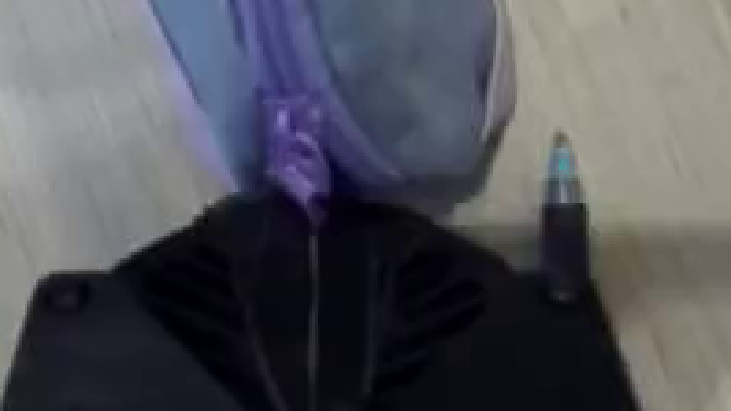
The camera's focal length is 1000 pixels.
The estimated distance from the surface at (23, 184) to the surface at (499, 154) is thirteen centimetres.
Of the surface at (329, 39) and the surface at (647, 349), the one with the larger depth is the surface at (647, 349).
Taking depth into account, the surface at (321, 69) and the surface at (647, 349) are twelve centimetres apart.
From the lens, the surface at (34, 231) is about twenty-seven centimetres away.
Of the surface at (321, 69) and the surface at (565, 245), the one nearer the lens is the surface at (321, 69).
